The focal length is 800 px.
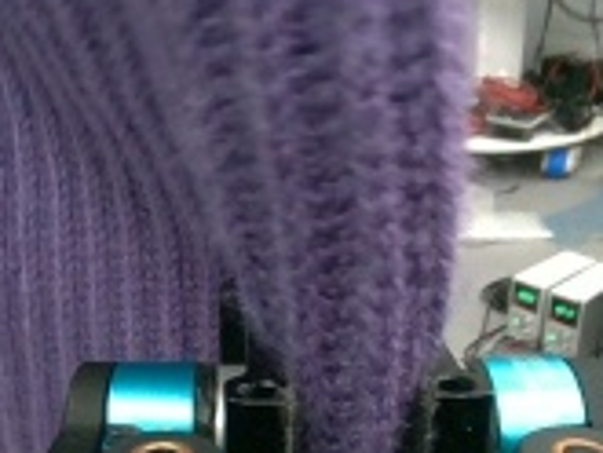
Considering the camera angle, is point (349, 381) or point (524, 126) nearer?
point (349, 381)

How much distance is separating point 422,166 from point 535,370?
2.6 cm

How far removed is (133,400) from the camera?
82 mm

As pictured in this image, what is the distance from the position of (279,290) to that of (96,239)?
28 mm

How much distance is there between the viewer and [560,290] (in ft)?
5.624

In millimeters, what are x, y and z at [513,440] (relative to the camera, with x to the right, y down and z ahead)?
(22, 22, 82)

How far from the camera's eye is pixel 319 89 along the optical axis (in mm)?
79

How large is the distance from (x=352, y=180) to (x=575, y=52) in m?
3.412

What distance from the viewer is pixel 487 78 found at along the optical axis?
2932mm

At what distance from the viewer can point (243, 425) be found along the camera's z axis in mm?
82

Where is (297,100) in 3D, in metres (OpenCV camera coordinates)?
(-0.001, -0.012, 0.079)

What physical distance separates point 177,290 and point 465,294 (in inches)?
78.95

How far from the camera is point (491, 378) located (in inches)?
3.42

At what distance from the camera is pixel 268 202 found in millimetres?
83

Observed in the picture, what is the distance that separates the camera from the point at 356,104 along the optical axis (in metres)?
0.080

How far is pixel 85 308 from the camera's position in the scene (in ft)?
0.352

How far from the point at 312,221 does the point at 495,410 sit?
0.028 meters

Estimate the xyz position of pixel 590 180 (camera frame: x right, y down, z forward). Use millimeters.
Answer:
(959, -147, 2759)

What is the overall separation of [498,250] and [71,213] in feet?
7.386
